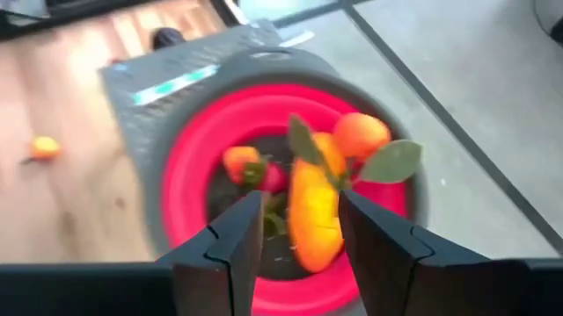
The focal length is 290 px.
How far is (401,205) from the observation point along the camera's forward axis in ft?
0.702

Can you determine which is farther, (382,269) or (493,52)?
(493,52)

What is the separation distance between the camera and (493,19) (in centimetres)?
195.7

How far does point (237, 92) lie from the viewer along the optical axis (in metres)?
0.241

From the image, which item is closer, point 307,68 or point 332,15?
point 307,68

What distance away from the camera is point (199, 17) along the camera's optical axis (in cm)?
55.4

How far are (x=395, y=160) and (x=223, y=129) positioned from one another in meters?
0.143

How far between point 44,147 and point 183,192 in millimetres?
310

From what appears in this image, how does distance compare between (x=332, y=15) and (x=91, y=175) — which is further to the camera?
(x=332, y=15)

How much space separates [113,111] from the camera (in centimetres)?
30.1

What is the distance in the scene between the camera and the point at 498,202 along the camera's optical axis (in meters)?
1.385

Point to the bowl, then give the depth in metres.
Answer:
(189, 167), 0.231 metres

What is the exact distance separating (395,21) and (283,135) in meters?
1.955

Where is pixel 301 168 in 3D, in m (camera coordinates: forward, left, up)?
(0.229, -0.016, -0.010)

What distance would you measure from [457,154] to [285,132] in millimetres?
1509

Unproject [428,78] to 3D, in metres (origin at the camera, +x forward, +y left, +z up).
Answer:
(1.679, -0.872, 0.459)

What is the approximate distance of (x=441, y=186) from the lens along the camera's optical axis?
1.392m

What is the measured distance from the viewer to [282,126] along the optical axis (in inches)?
10.82
